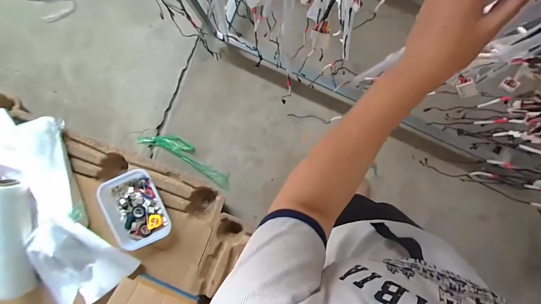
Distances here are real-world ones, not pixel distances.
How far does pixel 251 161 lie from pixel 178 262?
620 mm

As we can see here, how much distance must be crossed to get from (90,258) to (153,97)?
80.7 cm

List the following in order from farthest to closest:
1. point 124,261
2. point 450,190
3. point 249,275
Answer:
1. point 450,190
2. point 124,261
3. point 249,275

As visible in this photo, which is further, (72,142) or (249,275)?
(72,142)

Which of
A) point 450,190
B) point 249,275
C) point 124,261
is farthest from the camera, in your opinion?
point 450,190

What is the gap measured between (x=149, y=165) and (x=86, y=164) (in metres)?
0.288

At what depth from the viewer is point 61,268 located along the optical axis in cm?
118.3

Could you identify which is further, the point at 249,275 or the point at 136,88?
the point at 136,88

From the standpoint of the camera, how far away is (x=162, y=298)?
42.43 inches

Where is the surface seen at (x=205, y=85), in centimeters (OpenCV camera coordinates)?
(-32.4, -33.0, 138.8)

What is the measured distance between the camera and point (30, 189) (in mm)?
1183

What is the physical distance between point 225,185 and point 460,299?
1.205 meters

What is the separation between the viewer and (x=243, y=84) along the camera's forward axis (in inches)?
54.11

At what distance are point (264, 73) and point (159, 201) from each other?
776mm

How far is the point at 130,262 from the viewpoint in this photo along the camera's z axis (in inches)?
50.15

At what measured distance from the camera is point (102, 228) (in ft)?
4.107

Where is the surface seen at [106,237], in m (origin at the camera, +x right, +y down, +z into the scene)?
(-0.724, 0.379, 1.234)

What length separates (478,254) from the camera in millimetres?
1385

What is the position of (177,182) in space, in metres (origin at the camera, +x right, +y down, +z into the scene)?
(-0.431, 0.142, 1.288)

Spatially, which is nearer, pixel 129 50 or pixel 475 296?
pixel 475 296

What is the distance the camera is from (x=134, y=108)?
1.396 m

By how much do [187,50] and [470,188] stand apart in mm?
1628

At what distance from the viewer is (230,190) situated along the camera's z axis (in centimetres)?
140.5
